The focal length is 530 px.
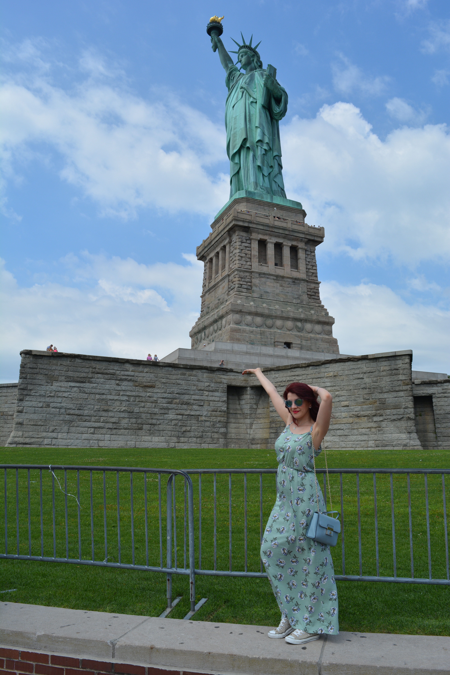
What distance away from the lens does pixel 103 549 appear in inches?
244

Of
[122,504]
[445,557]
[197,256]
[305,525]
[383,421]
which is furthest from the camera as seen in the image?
[197,256]

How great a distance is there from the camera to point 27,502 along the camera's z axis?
25.8 feet

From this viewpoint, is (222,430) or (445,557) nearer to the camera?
(445,557)

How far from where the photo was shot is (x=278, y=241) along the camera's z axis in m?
36.1

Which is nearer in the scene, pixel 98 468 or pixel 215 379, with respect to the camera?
pixel 98 468

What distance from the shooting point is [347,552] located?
236 inches

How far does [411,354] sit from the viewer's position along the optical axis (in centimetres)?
1905

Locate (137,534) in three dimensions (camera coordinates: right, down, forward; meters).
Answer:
(-1.14, 2.55, 6.82)

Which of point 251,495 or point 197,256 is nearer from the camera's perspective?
point 251,495

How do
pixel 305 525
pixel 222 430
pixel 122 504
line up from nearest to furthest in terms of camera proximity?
pixel 305 525 → pixel 122 504 → pixel 222 430

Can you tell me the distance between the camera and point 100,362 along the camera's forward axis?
21.1 metres

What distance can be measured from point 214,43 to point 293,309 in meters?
25.4

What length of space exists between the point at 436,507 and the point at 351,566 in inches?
114

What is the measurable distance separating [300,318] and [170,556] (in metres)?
30.1

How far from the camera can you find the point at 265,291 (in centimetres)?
3456

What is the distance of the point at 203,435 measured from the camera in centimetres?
2234

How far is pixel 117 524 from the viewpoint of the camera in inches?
260

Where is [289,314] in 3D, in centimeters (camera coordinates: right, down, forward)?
(414, -147, 3384)

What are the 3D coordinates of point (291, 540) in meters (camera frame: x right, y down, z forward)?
(0.49, 1.49, 3.87)

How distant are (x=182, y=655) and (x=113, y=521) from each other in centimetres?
394

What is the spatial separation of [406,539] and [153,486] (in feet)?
17.0

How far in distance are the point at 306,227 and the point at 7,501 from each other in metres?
32.4
